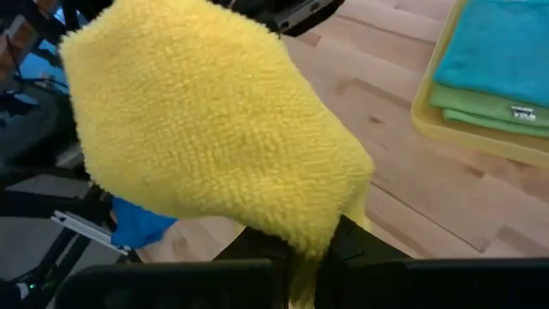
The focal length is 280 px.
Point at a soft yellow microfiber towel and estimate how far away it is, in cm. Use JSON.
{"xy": [214, 138], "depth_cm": 7.3}
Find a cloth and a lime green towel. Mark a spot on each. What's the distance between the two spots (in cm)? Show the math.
Cloth: pixel (494, 63), depth ≈ 35.1 cm
Lime green towel: pixel (479, 108), depth ≈ 35.8 cm
Offset in the image plane ≈ 5.9 cm
Depth offset = 35.8 - 35.1 = 0.7 cm
Straight-line distance = sqrt(offset in the image plane^2 + depth offset^2) = sqrt(5.9^2 + 0.7^2) = 5.9 cm
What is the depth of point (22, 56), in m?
1.112
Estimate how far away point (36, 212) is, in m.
0.498
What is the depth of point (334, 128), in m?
0.080
